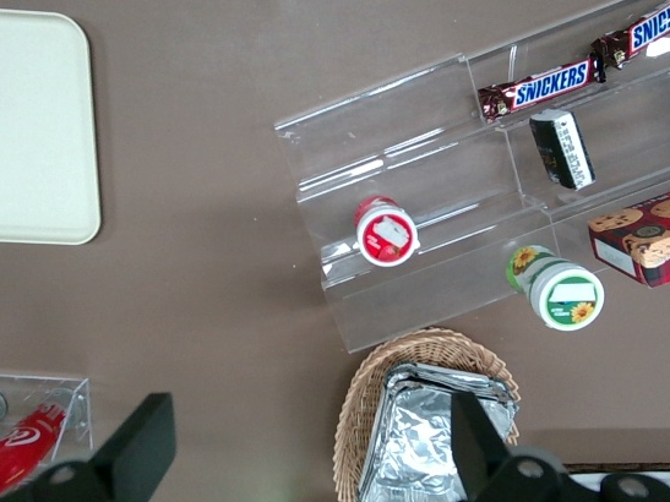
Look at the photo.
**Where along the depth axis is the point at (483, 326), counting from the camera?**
Depth: 63.2 centimeters.

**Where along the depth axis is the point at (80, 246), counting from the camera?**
Depth: 60.2 centimeters.

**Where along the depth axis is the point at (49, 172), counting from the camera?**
Depth: 57.3 centimeters.

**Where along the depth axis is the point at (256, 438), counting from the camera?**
Depth: 67.7 centimeters.

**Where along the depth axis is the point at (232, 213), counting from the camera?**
Depth: 59.0 centimeters.

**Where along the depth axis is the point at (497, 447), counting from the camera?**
Depth: 11.1 centimeters.

